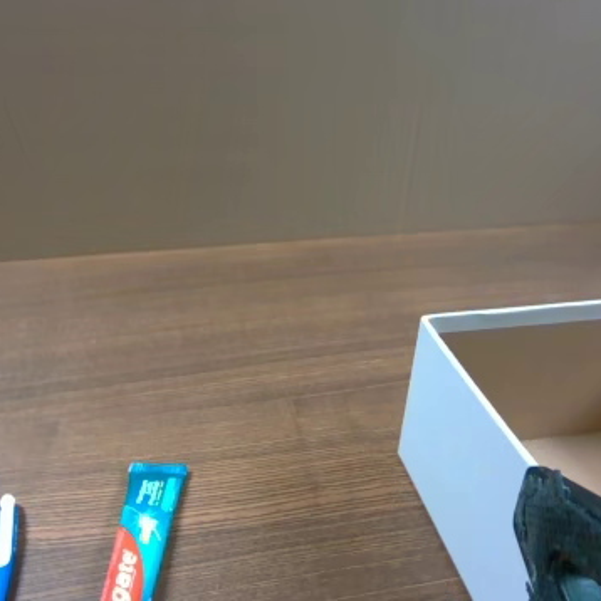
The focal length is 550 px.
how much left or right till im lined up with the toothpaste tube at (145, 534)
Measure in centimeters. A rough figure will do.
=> Left: 6 cm.
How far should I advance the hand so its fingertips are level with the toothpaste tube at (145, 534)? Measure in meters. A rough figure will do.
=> 0.12 m.
